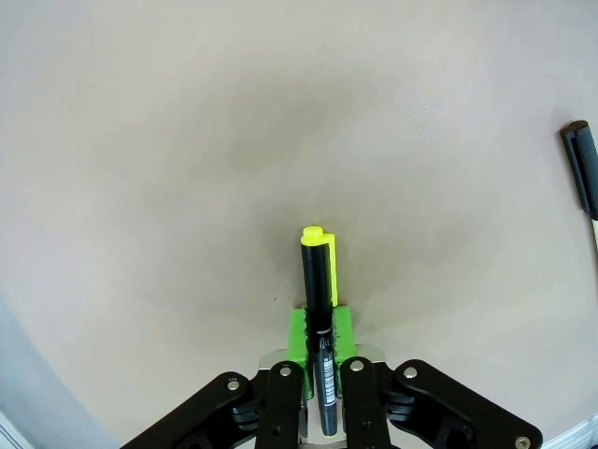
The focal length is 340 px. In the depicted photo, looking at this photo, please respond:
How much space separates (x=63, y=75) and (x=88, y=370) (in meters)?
0.190

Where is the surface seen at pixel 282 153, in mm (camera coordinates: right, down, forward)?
(-8, -35, 134)

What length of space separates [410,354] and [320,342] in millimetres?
57

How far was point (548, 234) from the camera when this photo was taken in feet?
0.455

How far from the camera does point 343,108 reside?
127 millimetres

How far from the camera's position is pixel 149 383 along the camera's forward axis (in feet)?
0.620

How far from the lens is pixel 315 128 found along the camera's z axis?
0.427 ft

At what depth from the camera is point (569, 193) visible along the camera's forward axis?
5.12 inches

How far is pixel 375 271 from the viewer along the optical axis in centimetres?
15.1

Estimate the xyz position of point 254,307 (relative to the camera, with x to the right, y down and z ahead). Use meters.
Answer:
(-0.024, 0.033, 0.161)

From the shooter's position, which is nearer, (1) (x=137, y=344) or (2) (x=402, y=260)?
(2) (x=402, y=260)

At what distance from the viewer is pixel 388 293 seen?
0.507ft

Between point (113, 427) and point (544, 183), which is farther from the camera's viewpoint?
point (113, 427)

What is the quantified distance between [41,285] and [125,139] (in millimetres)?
119

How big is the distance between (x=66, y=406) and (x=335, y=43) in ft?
1.065

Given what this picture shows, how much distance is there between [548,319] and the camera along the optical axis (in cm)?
15.6

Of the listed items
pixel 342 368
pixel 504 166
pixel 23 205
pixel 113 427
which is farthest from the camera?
pixel 113 427
